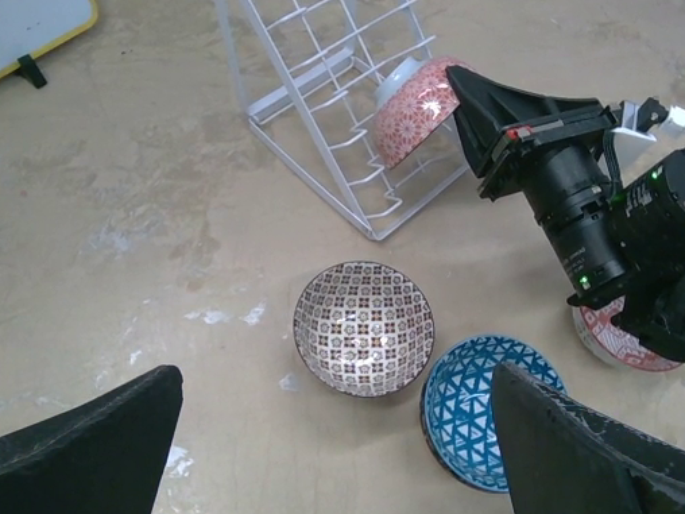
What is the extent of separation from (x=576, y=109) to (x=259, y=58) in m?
0.376

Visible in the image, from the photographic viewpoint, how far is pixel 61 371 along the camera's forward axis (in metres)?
0.439

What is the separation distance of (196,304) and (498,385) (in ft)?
1.252

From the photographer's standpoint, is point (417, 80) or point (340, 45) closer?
point (417, 80)

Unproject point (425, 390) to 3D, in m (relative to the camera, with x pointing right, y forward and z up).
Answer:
(0.062, 0.385, -0.100)

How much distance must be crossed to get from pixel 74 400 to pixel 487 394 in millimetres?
343

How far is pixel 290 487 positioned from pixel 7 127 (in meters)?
0.453

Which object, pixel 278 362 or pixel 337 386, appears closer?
pixel 337 386

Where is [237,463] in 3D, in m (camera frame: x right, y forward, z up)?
(-0.084, 0.418, -0.167)

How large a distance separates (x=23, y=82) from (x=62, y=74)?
0.128ft

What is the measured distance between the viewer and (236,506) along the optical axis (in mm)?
403

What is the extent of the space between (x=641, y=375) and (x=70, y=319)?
531 millimetres

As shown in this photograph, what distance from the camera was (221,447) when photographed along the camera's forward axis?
1.388 feet

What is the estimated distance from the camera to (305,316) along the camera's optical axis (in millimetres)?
433

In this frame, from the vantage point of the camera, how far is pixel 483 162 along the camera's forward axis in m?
0.405

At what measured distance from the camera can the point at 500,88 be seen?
1.369 ft

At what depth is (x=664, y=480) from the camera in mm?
66

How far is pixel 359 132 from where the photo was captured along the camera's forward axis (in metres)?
0.578

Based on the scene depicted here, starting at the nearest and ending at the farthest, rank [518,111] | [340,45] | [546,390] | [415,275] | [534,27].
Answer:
[546,390] < [518,111] < [415,275] < [340,45] < [534,27]

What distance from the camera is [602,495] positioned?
0.259 feet

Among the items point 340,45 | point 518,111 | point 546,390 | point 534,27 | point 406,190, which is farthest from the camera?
point 534,27

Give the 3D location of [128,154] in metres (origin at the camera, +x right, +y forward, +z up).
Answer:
(-0.217, 0.546, 0.103)

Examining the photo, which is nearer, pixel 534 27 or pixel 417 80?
pixel 417 80
